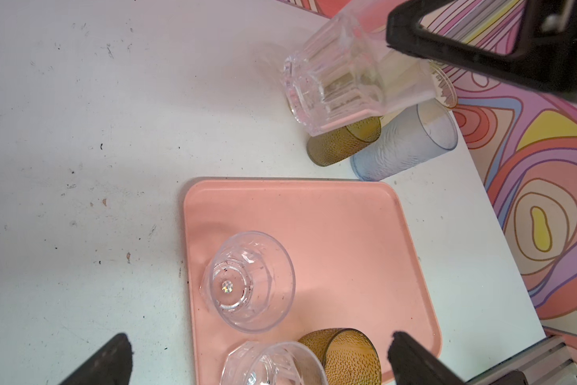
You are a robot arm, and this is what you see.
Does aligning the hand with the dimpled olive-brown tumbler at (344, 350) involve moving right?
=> yes
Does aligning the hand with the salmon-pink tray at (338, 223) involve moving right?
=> yes
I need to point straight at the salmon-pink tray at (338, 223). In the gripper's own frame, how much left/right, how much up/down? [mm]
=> right: 124 millimetres; down: 132 millimetres
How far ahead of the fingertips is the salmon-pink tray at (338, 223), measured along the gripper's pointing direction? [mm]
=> 292 millimetres
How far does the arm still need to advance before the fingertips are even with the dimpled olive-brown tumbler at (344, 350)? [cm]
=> 11.0 centimetres
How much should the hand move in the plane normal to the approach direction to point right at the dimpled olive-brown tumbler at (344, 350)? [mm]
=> right: 84 millimetres; down: 157 millimetres
